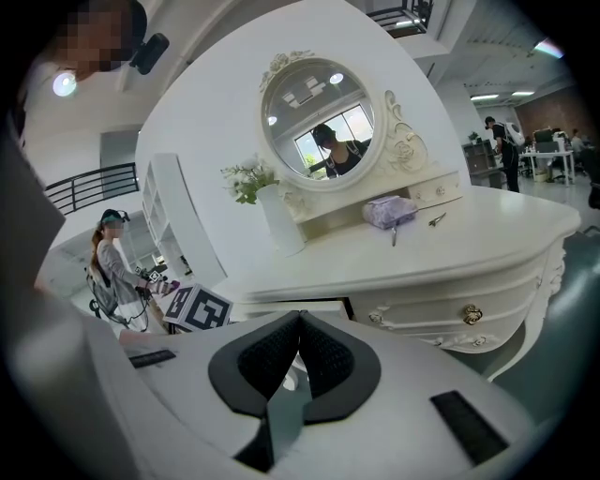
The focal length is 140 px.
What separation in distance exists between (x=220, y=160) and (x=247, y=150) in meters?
0.252

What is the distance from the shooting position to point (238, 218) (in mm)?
851

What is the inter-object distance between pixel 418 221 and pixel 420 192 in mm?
115

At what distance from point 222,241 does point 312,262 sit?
93.8cm

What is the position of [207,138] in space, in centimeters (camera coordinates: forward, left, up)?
(73.9, 63.0, 69.0)

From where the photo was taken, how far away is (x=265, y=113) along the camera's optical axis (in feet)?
1.740

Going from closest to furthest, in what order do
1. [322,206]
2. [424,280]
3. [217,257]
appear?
[424,280]
[322,206]
[217,257]

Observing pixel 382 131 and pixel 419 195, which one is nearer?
pixel 419 195

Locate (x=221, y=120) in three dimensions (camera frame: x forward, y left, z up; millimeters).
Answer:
(643, 477, 725)

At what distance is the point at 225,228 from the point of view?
0.954 metres

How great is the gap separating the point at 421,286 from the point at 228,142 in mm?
1007

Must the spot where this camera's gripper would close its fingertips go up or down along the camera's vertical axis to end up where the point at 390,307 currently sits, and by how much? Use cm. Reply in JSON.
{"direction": "down", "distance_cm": 6.1}

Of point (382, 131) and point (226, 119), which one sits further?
point (226, 119)

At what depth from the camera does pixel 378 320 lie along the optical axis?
21.6 cm

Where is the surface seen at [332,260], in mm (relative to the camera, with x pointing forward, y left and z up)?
(305, -71, -46)

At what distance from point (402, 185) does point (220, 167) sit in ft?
3.138

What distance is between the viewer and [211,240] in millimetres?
1113

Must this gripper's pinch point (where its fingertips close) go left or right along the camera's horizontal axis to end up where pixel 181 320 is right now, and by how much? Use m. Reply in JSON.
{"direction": "left", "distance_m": 0.142}

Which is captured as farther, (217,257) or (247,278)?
(217,257)

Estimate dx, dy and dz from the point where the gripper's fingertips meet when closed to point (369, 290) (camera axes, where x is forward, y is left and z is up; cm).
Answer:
(8.2, -10.9, -2.2)

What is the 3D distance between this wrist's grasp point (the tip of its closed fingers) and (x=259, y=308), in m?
0.262

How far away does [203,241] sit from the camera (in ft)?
3.573

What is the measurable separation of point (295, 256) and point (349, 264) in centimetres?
21.7

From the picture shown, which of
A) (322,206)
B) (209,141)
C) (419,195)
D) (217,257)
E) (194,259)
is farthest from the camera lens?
(217,257)

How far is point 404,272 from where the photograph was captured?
0.164 m

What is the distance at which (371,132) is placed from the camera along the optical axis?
0.410 m

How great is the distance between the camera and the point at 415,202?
33.7cm
